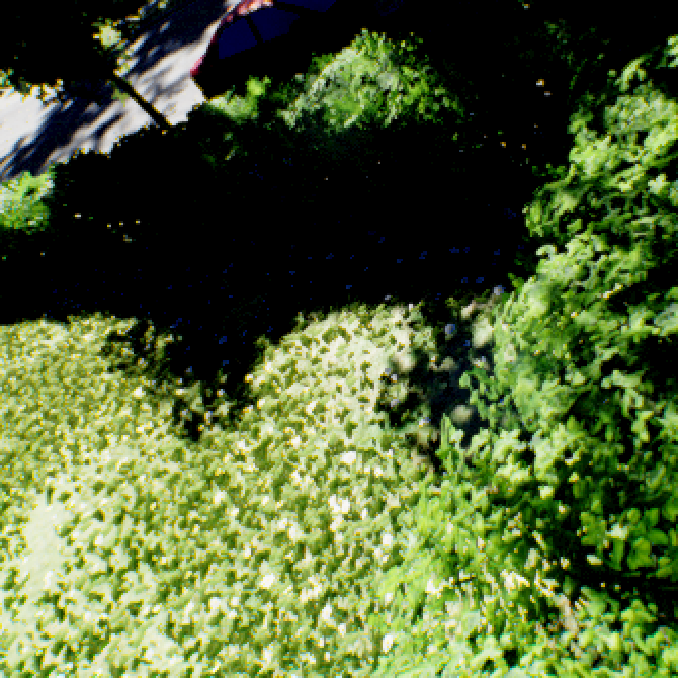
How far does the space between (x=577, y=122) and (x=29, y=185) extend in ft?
33.1

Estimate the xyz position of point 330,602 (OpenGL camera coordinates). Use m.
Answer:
(-0.02, -1.59, -4.39)

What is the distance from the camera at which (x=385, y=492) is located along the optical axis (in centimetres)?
476

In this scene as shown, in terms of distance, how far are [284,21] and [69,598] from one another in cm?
802

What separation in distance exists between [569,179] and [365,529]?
2.65 metres

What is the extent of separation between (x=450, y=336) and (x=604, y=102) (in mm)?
2296

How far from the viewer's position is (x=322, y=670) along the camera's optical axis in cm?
414

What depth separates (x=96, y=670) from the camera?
5405 millimetres

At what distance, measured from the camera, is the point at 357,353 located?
5.96 meters

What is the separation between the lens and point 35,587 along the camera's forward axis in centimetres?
652

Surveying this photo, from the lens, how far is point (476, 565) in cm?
246

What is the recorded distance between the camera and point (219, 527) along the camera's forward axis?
5479 millimetres

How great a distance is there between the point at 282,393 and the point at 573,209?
11.5ft

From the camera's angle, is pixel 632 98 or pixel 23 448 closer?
pixel 632 98

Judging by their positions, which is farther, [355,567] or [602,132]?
[355,567]

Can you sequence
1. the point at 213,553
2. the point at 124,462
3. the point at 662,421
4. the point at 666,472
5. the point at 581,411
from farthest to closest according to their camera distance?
the point at 124,462 > the point at 213,553 > the point at 581,411 > the point at 662,421 > the point at 666,472

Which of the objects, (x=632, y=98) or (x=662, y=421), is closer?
(x=662, y=421)

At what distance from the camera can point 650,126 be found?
3.11 metres

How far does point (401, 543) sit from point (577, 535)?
231 centimetres

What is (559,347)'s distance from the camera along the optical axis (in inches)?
107

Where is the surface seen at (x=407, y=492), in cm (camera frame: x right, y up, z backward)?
(50, -101, -464)

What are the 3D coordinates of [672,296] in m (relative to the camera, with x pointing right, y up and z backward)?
(1.37, 0.18, -2.52)

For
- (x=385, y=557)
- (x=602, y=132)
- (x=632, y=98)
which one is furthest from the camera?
(x=385, y=557)
